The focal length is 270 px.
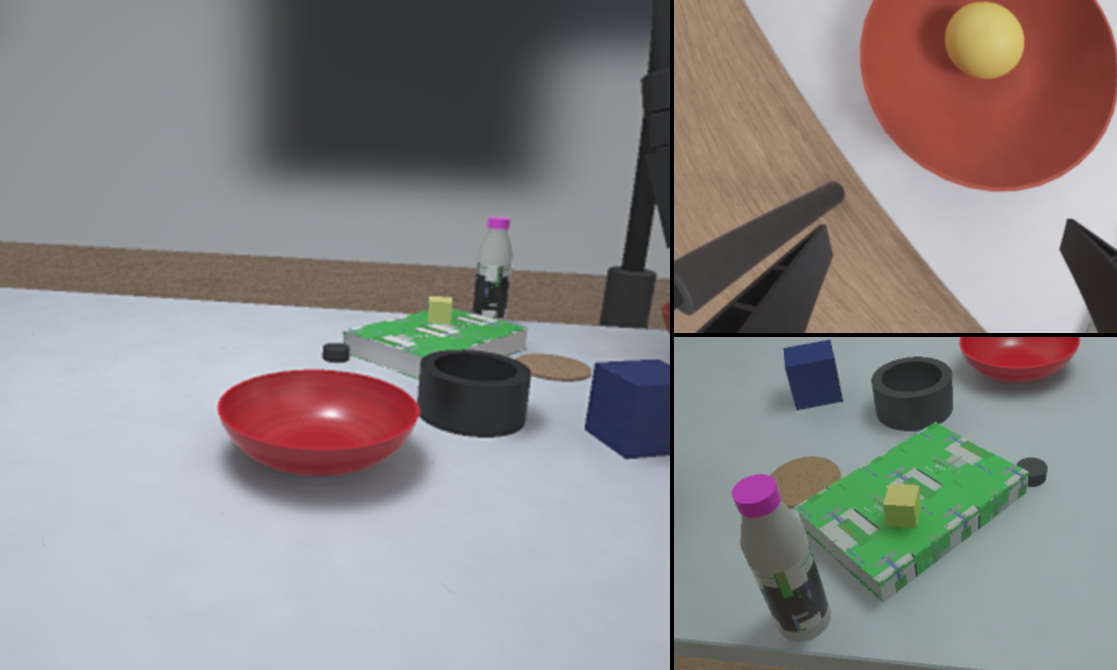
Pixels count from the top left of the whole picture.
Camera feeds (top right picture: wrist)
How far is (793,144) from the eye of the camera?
1008 mm

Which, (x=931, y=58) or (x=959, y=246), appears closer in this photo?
(x=931, y=58)

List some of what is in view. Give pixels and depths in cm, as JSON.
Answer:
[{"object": "bowl", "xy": [999, 114], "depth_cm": 20.2}, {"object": "ball", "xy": [984, 40], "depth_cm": 14.6}]

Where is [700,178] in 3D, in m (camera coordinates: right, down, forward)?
(-1.007, 0.063, 1.134)

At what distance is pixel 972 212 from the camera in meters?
0.221

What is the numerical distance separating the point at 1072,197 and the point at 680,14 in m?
1.921

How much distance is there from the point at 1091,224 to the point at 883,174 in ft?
0.664

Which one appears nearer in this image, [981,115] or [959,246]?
[981,115]

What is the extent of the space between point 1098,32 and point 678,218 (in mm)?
1837

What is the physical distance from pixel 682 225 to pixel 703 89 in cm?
79.4

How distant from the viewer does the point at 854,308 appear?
106.7 cm

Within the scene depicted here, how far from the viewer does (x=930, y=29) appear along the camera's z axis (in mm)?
196

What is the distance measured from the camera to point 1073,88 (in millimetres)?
171

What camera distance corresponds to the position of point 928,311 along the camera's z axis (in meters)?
1.009

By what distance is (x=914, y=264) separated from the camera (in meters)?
0.988

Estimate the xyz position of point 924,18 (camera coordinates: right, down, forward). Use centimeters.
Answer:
(2.1, -11.6, 19.0)

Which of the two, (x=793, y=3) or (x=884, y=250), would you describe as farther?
(x=884, y=250)

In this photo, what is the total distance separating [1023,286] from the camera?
222 mm
